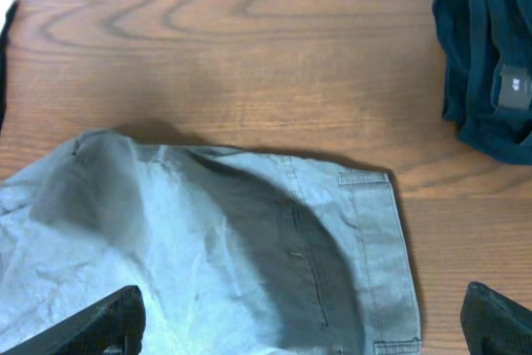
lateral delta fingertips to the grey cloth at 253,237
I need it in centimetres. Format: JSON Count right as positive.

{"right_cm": -4.0}

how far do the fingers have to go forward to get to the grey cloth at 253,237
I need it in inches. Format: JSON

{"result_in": 6.6}

